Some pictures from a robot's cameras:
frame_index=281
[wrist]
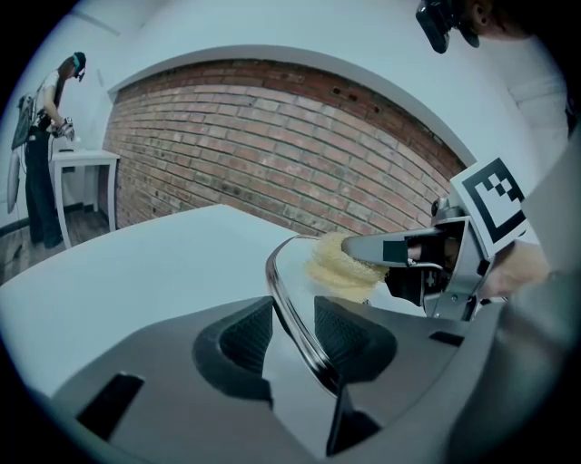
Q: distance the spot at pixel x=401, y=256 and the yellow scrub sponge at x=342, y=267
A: About 7.2 cm.
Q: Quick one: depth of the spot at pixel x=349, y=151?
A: About 49.2 cm.
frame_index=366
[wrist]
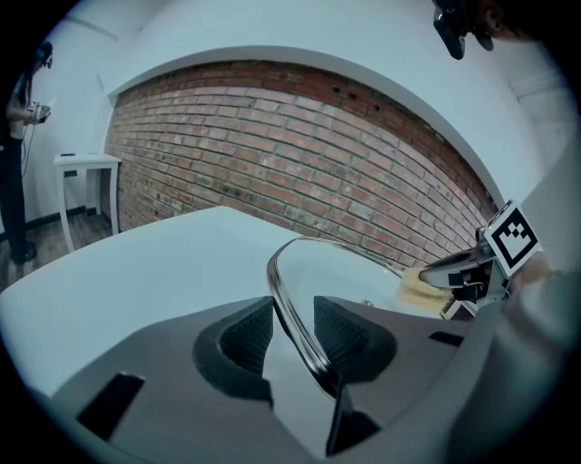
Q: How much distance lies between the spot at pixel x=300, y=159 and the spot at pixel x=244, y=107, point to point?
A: About 36.0 cm.
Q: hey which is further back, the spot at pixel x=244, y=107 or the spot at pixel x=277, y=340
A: The spot at pixel x=244, y=107.
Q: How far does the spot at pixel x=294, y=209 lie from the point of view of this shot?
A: About 57.0 cm.
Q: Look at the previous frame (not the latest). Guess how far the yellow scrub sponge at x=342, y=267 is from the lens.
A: About 16.2 cm.
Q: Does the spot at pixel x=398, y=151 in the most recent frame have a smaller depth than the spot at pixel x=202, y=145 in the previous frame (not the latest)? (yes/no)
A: Yes.
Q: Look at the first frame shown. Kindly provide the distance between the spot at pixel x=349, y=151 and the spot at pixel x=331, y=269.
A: About 52.6 cm.
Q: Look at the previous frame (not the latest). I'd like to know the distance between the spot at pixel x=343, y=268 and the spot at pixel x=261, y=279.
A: About 12.4 cm.
